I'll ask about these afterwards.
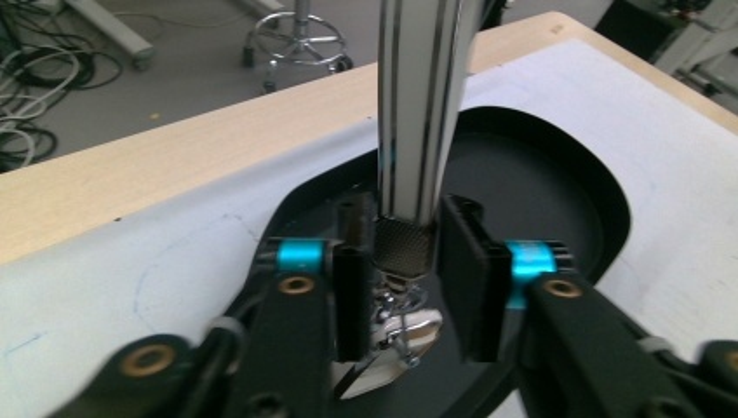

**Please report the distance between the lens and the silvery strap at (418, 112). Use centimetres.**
8

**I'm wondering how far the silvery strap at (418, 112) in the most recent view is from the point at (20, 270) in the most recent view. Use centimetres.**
23

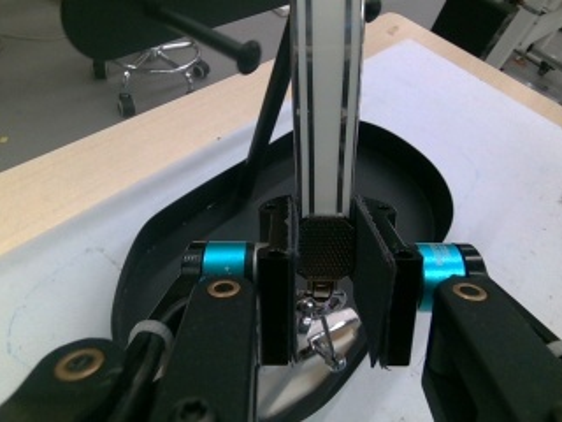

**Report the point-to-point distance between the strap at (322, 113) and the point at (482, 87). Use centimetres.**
55

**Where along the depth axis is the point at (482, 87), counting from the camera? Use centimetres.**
53

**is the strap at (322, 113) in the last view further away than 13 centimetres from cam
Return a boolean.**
False

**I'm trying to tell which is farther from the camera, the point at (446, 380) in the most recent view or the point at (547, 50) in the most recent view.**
point at (547, 50) in the most recent view

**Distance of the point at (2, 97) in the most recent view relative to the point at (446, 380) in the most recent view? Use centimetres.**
153

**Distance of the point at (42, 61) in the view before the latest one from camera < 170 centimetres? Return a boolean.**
True

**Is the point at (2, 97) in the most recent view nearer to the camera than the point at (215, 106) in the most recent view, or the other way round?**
point at (215, 106) in the most recent view

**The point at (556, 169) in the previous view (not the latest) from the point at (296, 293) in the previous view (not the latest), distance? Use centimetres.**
32

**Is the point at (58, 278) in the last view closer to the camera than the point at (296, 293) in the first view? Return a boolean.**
False

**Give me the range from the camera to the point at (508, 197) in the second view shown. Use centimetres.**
39

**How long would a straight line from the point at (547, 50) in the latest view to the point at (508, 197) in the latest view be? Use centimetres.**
255

